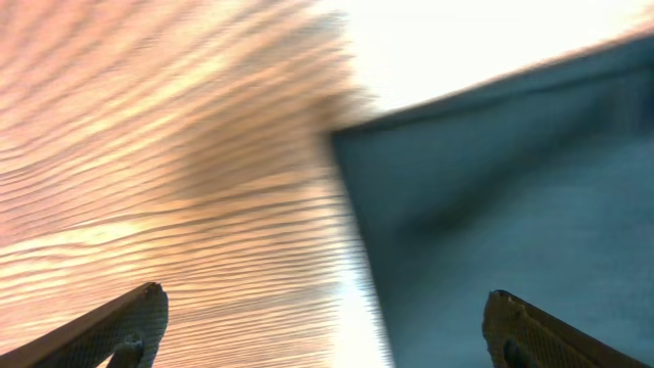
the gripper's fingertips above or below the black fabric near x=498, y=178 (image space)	Below
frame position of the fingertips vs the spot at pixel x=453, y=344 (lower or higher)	Higher
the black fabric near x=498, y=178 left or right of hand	Right
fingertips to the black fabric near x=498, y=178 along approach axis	0.087 meters
